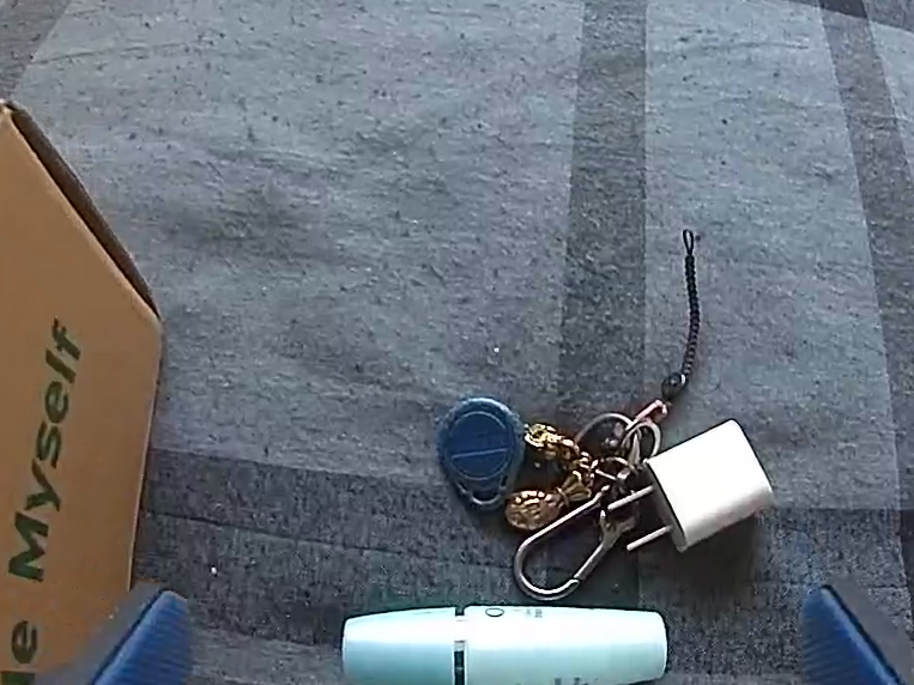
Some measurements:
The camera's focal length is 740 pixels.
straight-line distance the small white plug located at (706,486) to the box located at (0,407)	18 cm
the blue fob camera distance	22 cm
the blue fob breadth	3 cm
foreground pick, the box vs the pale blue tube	the box
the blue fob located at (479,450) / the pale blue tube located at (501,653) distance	6 cm
